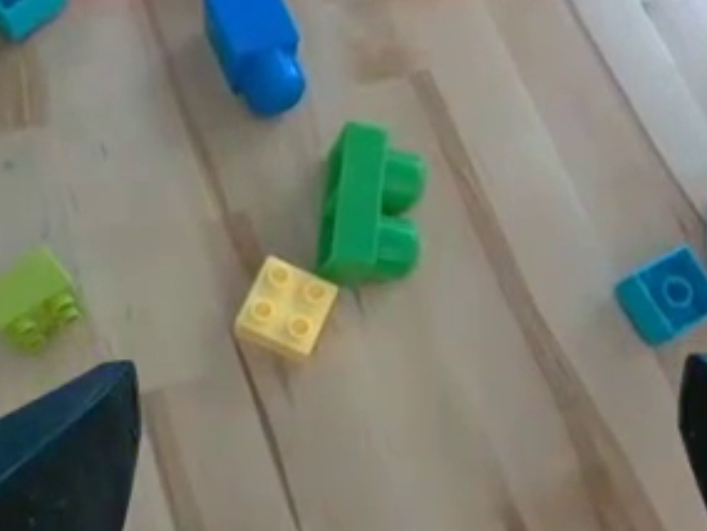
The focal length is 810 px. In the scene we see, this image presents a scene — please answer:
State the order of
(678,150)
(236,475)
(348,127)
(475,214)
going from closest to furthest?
(236,475)
(348,127)
(475,214)
(678,150)

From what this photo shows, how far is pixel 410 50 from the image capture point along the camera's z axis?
40.2 centimetres

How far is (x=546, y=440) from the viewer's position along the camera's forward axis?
0.342 metres

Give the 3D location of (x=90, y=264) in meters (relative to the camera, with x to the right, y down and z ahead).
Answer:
(-0.109, -0.001, 0.339)

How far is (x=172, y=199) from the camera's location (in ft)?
1.163

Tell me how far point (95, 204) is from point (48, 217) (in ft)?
0.065

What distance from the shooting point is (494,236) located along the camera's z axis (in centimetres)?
37.2

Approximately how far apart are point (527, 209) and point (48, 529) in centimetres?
32.4

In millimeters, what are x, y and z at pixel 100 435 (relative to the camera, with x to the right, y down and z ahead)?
(-29, 19, 92)

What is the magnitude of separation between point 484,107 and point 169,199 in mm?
158

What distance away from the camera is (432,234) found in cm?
36.8

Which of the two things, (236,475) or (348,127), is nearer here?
(236,475)

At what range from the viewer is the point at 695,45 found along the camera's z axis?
0.432m

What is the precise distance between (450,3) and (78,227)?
0.216 metres

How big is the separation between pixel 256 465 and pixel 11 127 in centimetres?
18.1

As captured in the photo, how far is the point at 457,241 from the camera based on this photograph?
368mm

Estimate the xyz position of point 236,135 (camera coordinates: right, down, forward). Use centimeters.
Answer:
(-5.3, -5.9, 37.0)

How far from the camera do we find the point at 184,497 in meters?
0.312

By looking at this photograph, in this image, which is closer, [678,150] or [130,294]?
[130,294]

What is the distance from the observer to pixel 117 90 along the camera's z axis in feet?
1.211

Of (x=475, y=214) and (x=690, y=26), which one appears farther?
(x=690, y=26)

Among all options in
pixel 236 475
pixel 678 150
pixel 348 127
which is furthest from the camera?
pixel 678 150

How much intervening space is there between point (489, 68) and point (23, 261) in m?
0.238
